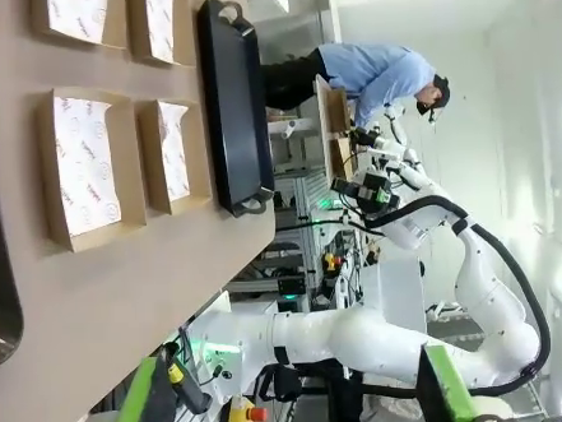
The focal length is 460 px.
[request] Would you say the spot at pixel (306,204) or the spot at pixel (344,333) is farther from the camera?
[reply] spot at pixel (306,204)
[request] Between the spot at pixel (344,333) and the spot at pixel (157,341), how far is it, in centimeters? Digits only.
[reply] 46.7
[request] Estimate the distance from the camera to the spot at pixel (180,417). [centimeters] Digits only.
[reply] 83.0
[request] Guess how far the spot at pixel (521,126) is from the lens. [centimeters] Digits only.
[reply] 418.5
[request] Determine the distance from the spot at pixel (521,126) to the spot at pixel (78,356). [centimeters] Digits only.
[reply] 471.0
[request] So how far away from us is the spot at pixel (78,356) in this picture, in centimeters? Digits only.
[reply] 40.0
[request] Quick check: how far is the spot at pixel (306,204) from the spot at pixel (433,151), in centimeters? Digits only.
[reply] 278.4
